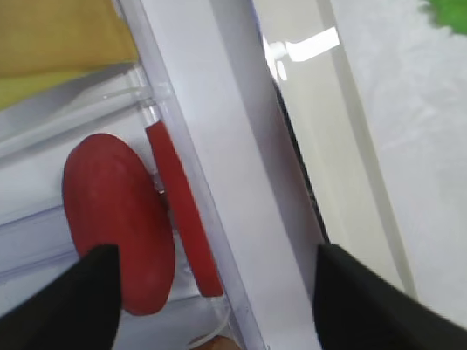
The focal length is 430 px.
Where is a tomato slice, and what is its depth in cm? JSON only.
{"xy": [113, 204], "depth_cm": 18.0}
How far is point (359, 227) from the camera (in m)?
0.22
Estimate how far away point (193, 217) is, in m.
0.15
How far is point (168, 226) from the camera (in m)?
0.22
